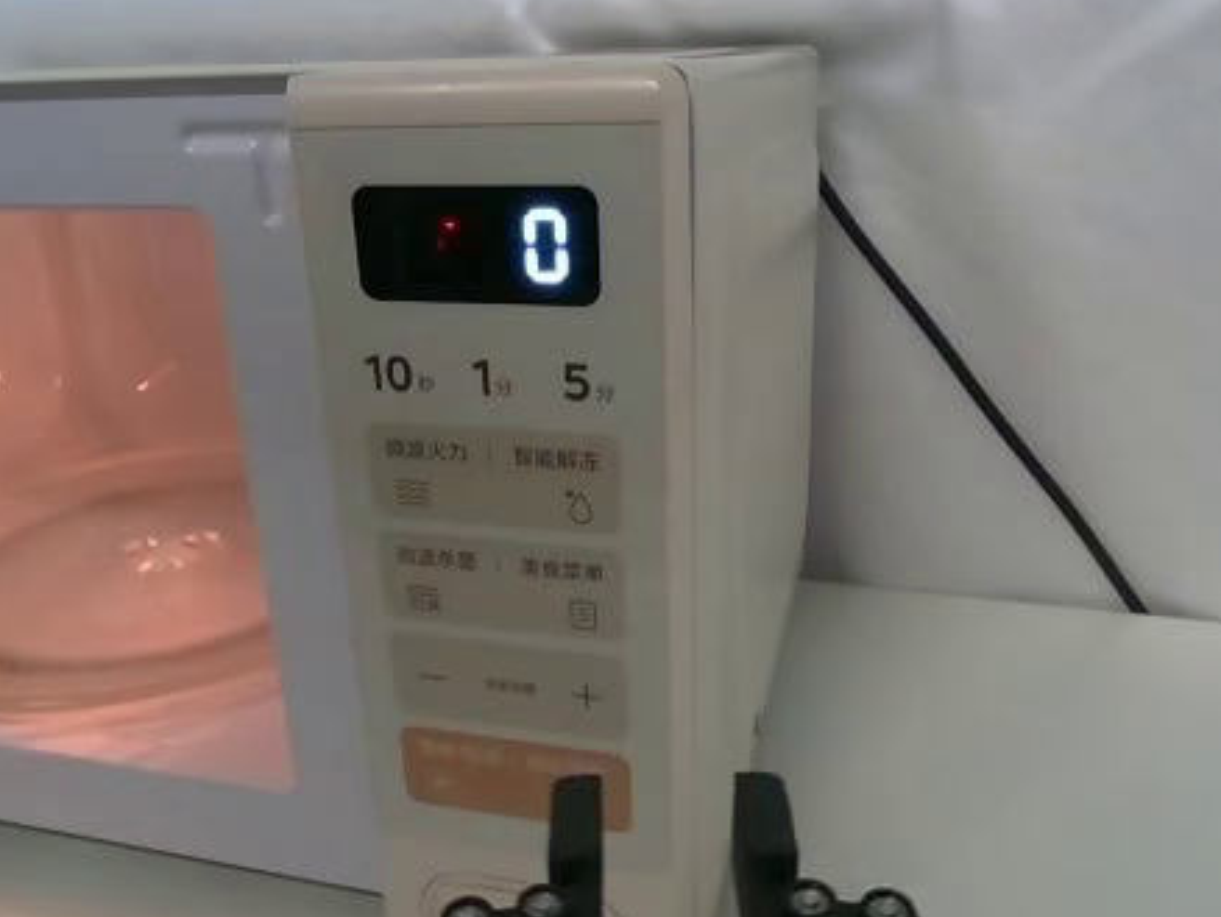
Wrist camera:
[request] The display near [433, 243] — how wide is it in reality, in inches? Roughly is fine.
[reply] about 1 in
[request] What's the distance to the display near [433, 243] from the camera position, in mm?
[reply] about 225 mm
